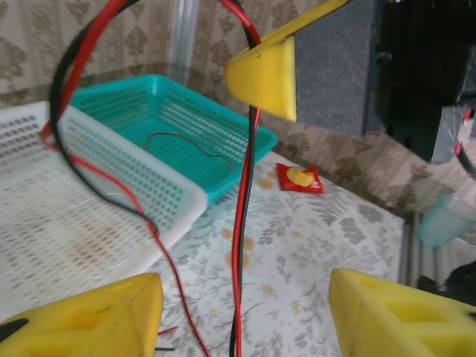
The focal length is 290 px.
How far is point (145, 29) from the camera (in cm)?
67.6
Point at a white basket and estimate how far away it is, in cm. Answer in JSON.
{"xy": [68, 243], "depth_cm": 40.9}
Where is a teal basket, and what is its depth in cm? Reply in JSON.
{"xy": [143, 105], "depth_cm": 68.4}
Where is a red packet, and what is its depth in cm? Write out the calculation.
Pixel: (293, 178)
Endpoints: (278, 177), (319, 179)
Size in pixels = sqrt((319 - 278)^2 + (179 - 177)^2) = 41 px
Real size ≈ 9.5 cm
Distance from the camera = focal length * real size / size in pixels = 290 * 9.5 / 41 = 67.2 cm
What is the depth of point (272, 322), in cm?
40.2
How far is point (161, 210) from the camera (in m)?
0.446
